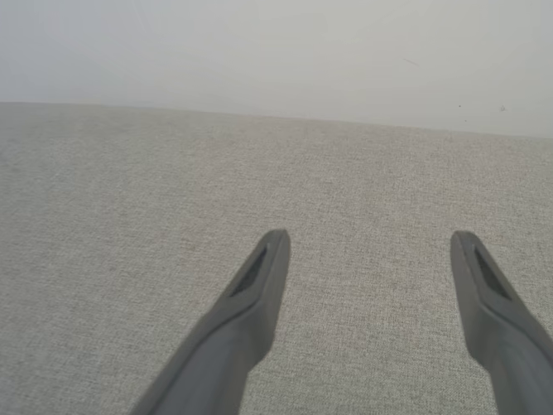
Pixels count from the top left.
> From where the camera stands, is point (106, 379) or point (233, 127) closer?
Point (106, 379).
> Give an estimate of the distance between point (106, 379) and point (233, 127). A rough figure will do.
0.28m.
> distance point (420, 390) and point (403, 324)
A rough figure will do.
0.04m.
